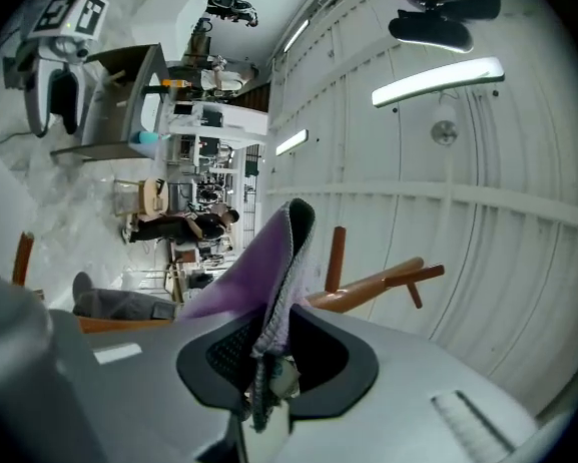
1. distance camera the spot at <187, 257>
Approximately 341.2 cm.
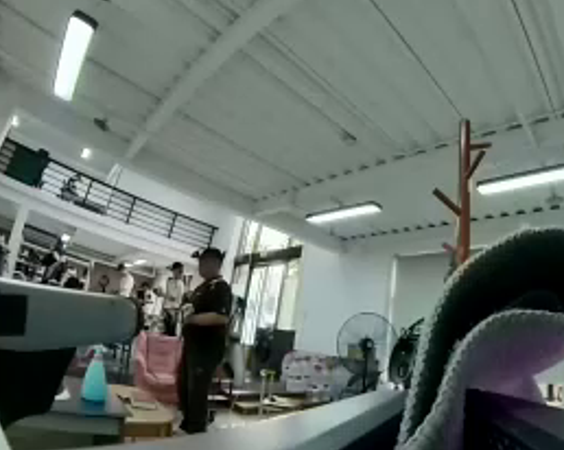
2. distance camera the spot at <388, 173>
Approximately 326.0 cm.
